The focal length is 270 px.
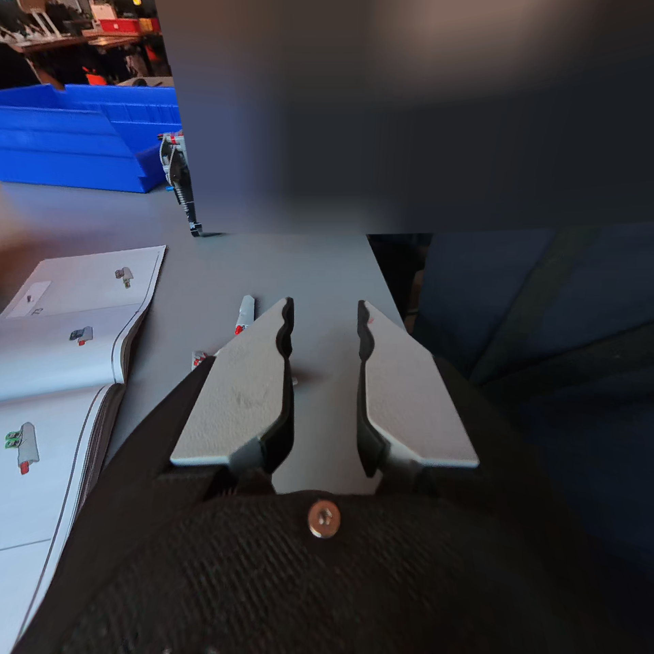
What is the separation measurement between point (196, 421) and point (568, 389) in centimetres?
18.3

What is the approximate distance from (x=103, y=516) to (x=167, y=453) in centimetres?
1.4

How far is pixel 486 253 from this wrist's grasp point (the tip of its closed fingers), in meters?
0.14

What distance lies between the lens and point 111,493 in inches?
2.24

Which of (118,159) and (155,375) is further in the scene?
(118,159)

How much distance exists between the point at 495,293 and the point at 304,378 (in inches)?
6.16

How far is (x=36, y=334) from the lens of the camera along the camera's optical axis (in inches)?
8.58

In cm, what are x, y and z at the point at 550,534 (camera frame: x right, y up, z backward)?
(4.2, -3.9, -5.1)

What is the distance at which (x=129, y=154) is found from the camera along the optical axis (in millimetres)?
372

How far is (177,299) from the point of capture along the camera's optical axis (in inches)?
10.43

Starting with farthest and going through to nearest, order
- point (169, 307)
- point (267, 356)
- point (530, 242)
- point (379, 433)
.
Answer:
1. point (169, 307)
2. point (530, 242)
3. point (267, 356)
4. point (379, 433)

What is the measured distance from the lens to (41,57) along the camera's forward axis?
2.29 meters

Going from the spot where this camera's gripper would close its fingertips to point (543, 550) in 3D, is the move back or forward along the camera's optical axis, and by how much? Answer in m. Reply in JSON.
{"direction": "back", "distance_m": 0.103}

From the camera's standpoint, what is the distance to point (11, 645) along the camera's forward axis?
0.11 m

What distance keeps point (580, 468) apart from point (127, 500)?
7.62 inches

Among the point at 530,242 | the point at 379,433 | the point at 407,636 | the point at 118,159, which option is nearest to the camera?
the point at 407,636

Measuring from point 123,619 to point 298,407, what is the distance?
154 mm

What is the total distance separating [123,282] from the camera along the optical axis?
0.28m

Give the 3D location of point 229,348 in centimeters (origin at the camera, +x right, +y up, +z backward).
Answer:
(-3.5, -0.8, -9.7)

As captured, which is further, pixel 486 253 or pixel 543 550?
pixel 486 253

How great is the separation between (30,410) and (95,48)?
4.72m

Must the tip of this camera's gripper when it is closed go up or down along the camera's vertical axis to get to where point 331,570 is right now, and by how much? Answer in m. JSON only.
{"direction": "down", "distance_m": 0.054}

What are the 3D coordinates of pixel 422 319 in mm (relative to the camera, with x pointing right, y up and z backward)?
(100, 8, -287)

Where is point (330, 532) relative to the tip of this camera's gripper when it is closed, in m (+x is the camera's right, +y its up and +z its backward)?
(0.001, -0.053, 0.102)

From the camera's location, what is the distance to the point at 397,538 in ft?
0.16

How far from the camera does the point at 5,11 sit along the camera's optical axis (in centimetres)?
226.1

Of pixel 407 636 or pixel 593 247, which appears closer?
pixel 407 636
